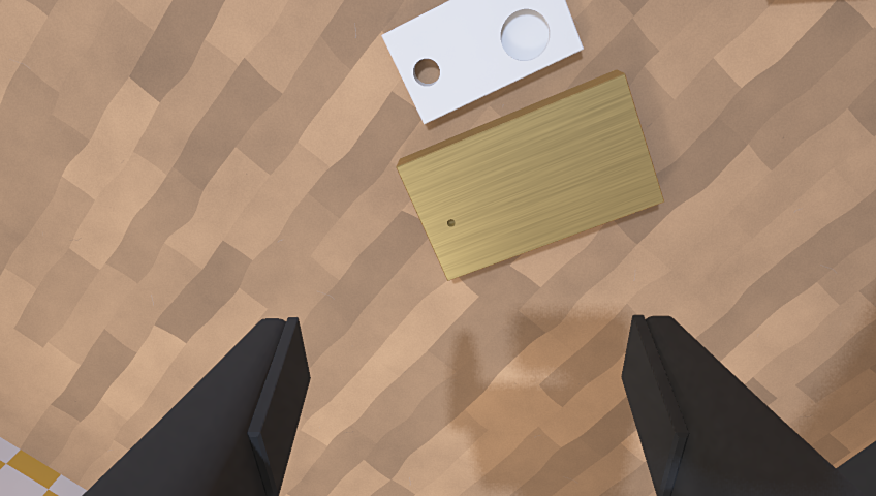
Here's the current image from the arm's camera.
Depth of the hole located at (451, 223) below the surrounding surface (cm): 0.5
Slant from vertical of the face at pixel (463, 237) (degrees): 90
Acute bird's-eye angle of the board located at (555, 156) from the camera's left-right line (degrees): 23
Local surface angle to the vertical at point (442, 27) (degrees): 90
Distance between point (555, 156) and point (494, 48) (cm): 5.8
